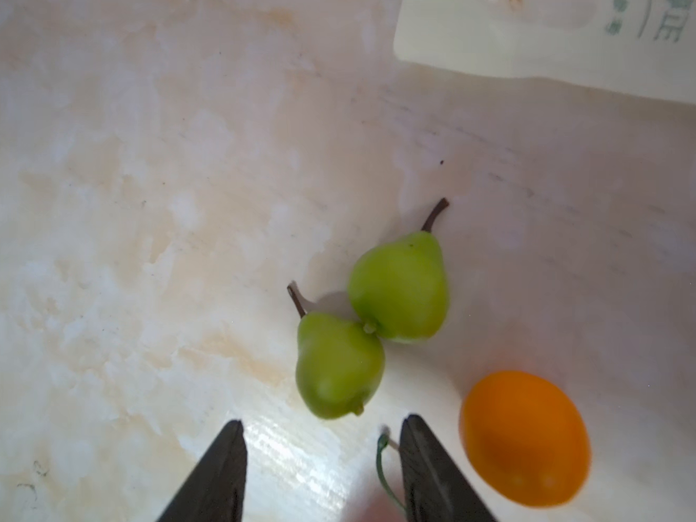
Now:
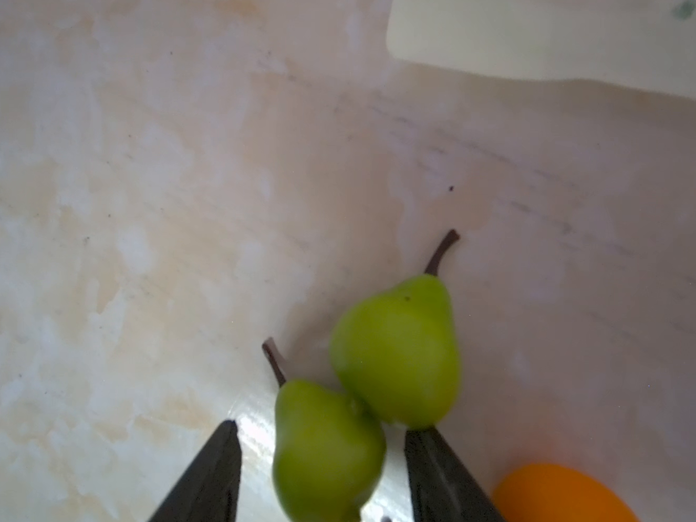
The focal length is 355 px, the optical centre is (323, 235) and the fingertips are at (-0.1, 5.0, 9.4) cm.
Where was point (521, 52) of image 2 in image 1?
[495, 57]
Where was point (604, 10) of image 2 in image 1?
[556, 26]
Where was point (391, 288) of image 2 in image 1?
[394, 241]
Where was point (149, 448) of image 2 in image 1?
[190, 374]
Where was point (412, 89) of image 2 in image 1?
[413, 84]
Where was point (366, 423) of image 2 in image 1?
[371, 340]
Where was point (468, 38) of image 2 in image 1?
[455, 45]
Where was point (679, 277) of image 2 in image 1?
[615, 230]
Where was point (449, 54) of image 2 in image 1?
[441, 57]
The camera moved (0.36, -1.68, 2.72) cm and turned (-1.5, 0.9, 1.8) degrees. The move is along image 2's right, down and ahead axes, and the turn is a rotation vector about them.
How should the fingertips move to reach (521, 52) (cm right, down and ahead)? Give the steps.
Same point in image 1: (495, 57)
Lens distortion: small
Corrected for the turn = (495, 57) rotated by (1.5, -0.9, -1.8) degrees = (485, 41)
Shift in x = 485 - 521 = -36 px
Pixels from centre = 485 - 323 = 162 px
Depth = (focal length * move right - pixels from centre * move ahead) / shift = (355 * 0.36 - 162 * 2.72) / (-36) = (127.8 - 440.64) / (-36) = -312.84 / (-36) = 8.7 cm
Right of the camera: about 4.9 cm
Down from the camera: about -4.2 cm
From the fingertips = (right, down, depth) - fingertips = (4.9, -4.2, 8.7) - (-0.1, 5.0, 9.4) = (5.0, -9.2, -0.7) cm
Between the fingers? no
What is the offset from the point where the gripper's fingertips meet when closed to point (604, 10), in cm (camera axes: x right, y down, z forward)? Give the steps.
Same point in image 1: (556, 26)
Lens distortion: small
Corrected for the turn = (556, 26) rotated by (1.5, -0.9, -1.8) degrees = (545, 8)
Shift in x = 545 - 604 = -59 px
Pixels from centre = 545 - 323 = 222 px
Depth = (focal length * move right - pixels from centre * move ahead) / shift = (355 * 0.36 - 222 * 2.72) / (-59) = (127.8 - 603.84) / (-59) = -476.04 / (-59) = 8.1 cm
Right of the camera: about 6.4 cm
Down from the camera: about -4.8 cm
From the fingertips = (right, down, depth) - fingertips = (6.4, -4.8, 8.1) - (-0.1, 5.0, 9.4) = (6.5, -9.8, -1.3) cm
Between the fingers? no
